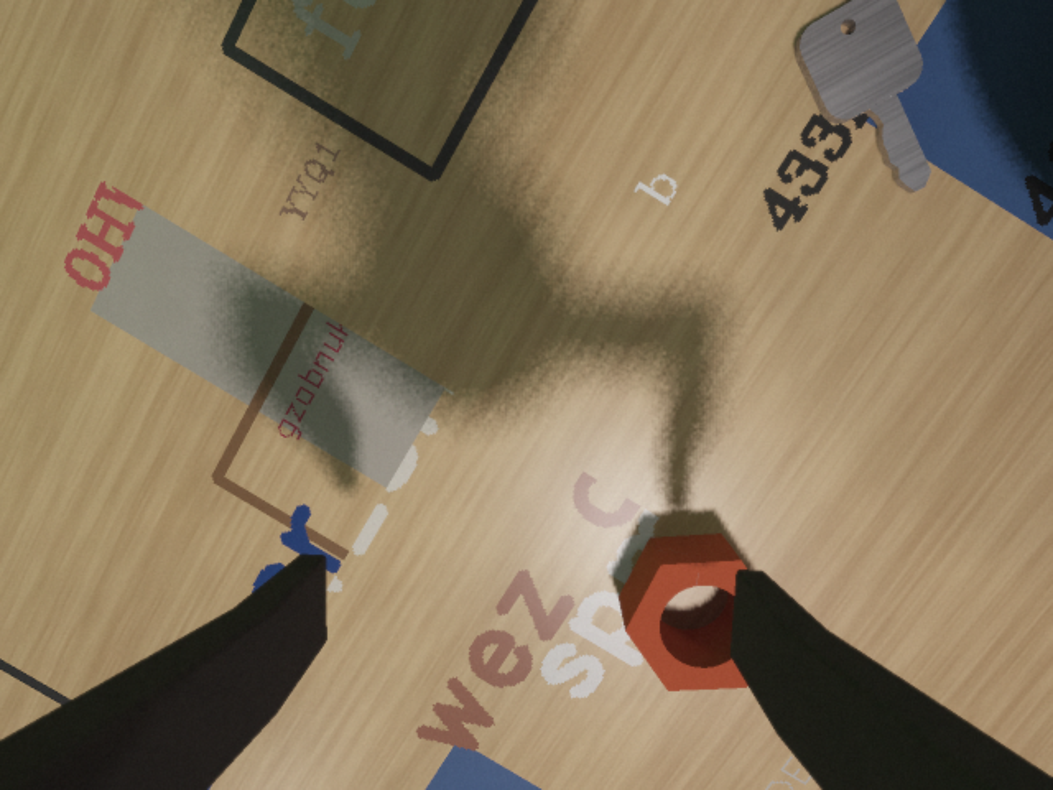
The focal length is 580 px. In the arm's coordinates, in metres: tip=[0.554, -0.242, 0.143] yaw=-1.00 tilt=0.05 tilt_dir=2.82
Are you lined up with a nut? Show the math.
Nut: pixel (683, 647)
Going straight down, the gripper lands at: (536, 527)
Gap right in the picture ≈ 0.045 m
Gap up in the picture ≈ -0.031 m
Picture right, in the arm's axes = (cos(yaw), sin(yaw)) = (cos(-1.00), sin(-1.00)) = (0.540, -0.841)
Picture up, in the arm's axes = (-sin(yaw), cos(yaw)) = (0.841, 0.540)
Move = gap right * picture right + gap up * picture up = 0.045 * (0.540, -0.841) + (-0.031) * (0.841, 0.540) = (-0.002, -0.055) m
Goal = tip + move = (0.554, -0.242) + (-0.002, -0.055) = (0.552, -0.297) m
Distance to move = sqrt((-0.002)^2 + (-0.055)^2) = 0.055 m
Lined up (within 0.02 m)? 0.055 >= 0.02, so no
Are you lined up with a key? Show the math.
Key: pixel (867, 78)
Going straight down, the gripper lands at: (536, 527)
Gap right in the picture ≈ 0.085 m
Gap up in the picture ≈ 0.133 m
Picture right, in the arm's axes = (cos(yaw), sin(yaw)) = (cos(-1.00), sin(-1.00)) = (0.540, -0.841)
Picture up, in the arm's axes = (-sin(yaw), cos(yaw)) = (0.841, 0.540)
Move = gap right * picture right + gap up * picture up = 0.085 * (0.540, -0.841) + 0.133 * (0.841, 0.540) = (0.158, 0.000) m
Goal = tip + move = (0.554, -0.242) + (0.158, 0.000) = (0.712, -0.242) m
Distance to move = sqrt(0.158^2 + 0.000^2) = 0.158 m
Lined up (within 0.02 m)? 0.158 >= 0.02, so no
